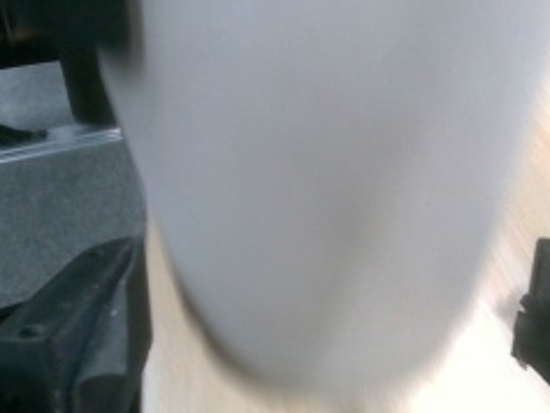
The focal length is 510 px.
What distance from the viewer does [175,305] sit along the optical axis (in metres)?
0.196

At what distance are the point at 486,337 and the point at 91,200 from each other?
1075 millimetres

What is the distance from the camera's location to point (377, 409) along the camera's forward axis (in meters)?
0.159

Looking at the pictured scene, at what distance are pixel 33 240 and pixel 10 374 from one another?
1118mm

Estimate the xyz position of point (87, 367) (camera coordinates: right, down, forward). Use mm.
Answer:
(-26, 22, 70)

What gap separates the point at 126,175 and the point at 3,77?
24.88 inches

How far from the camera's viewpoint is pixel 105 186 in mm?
1157

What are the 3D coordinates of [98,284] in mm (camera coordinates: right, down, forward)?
(-27, 12, 77)

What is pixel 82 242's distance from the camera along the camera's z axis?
41.57 inches

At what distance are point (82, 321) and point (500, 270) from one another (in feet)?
0.536

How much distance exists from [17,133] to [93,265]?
4.413ft

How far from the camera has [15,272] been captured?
3.364ft

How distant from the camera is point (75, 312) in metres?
0.070

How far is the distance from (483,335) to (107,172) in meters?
1.120

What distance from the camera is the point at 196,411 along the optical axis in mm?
166

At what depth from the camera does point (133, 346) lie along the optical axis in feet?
0.266

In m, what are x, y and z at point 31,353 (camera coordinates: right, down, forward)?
(-0.030, 0.018, 0.063)

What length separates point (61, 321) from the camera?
0.067 meters
